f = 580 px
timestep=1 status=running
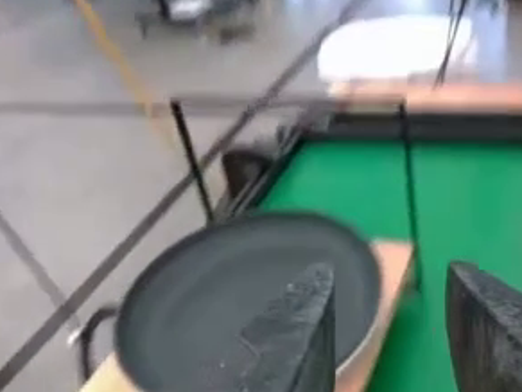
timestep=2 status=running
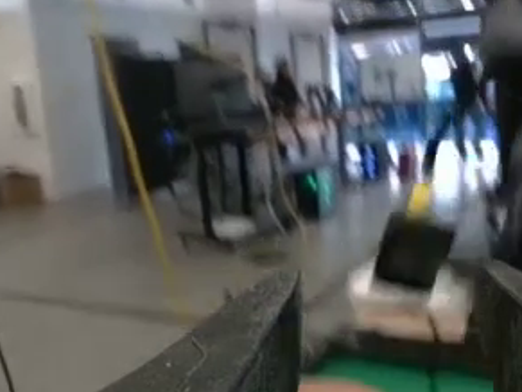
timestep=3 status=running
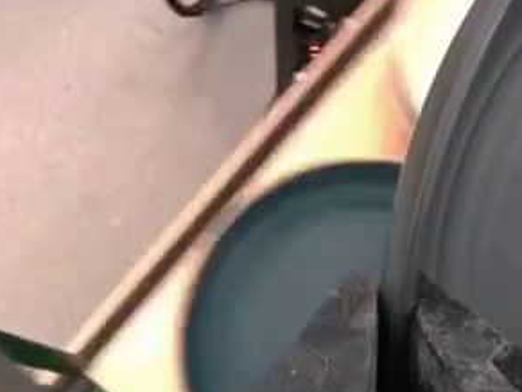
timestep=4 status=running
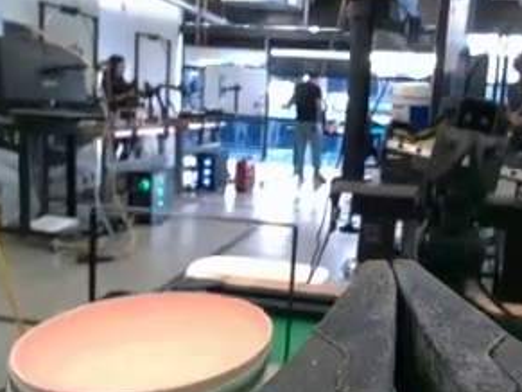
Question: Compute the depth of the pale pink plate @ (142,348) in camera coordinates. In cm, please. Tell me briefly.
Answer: Roughly 52 cm.

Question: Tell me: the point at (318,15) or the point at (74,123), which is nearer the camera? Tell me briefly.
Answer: The point at (74,123) sits closer.

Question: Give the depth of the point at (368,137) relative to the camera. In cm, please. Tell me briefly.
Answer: Somewhere near 122 cm.

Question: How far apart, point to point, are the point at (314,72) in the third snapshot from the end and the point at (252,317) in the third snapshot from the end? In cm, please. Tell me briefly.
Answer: The distance is about 588 cm.

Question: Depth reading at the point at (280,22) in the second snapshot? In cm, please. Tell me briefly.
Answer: Looks like 579 cm.

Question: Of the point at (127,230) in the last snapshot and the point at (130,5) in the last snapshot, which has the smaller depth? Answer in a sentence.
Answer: The point at (127,230) in the last snapshot is closer to the camera.

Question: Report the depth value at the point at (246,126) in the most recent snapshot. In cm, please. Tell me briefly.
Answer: Somewhere near 573 cm.

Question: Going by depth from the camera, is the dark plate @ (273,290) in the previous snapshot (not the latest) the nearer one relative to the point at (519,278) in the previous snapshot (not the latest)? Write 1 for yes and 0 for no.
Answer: 0

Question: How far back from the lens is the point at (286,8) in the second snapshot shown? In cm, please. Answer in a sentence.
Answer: The camera is 576 cm from the point at (286,8) in the second snapshot shown.

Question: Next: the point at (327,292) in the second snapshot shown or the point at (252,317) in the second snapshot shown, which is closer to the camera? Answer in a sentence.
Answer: The point at (252,317) in the second snapshot shown is closer to the camera.

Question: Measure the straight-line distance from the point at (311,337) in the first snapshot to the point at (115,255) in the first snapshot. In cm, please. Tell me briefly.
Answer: 225 cm or so.

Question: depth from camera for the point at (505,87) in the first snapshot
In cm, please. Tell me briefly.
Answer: Close to 75 cm.

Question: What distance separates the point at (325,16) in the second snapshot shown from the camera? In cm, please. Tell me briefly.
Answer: Approximately 570 cm.

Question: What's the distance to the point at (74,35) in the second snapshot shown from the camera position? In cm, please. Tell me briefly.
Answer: 643 cm.

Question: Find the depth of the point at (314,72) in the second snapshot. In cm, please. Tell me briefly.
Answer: 580 cm from the camera.

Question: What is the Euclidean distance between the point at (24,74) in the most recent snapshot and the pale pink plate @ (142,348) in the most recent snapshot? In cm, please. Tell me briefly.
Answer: It's about 429 cm.

